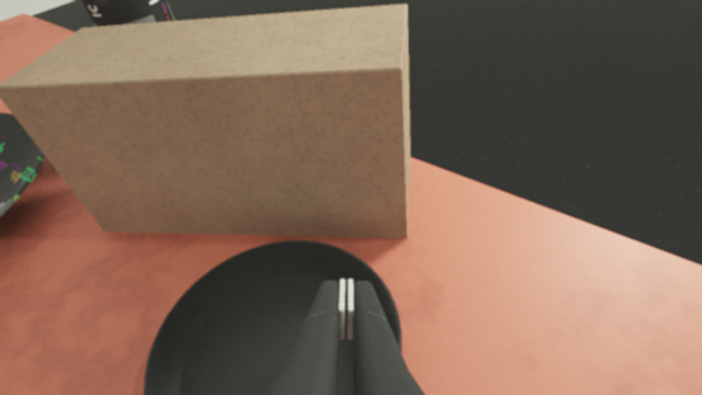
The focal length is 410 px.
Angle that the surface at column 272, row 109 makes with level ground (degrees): 90
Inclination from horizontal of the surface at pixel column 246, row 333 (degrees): 0
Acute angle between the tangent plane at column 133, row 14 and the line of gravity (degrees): 0
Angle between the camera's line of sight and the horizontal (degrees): 43
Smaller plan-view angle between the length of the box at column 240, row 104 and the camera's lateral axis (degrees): 7
